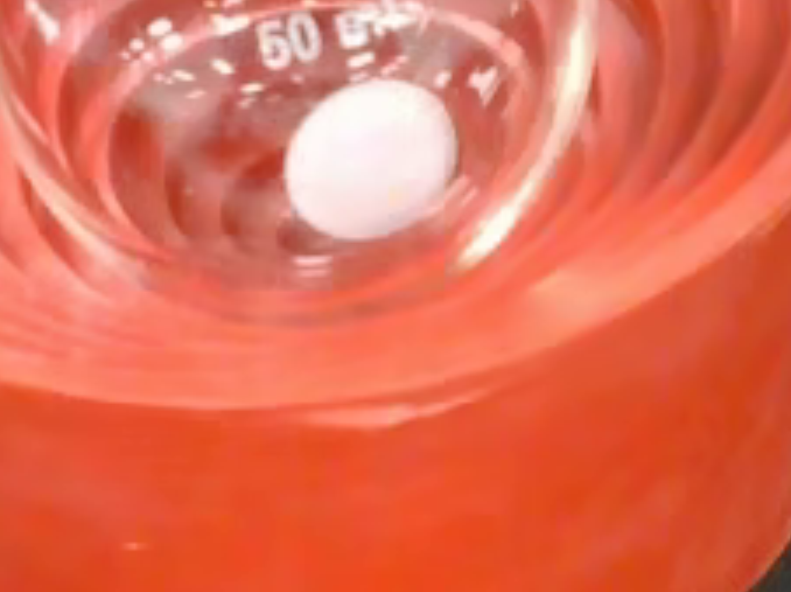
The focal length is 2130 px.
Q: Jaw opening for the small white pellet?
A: around 13 millimeters
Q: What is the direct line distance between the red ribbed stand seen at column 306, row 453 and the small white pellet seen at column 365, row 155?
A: around 25 millimeters
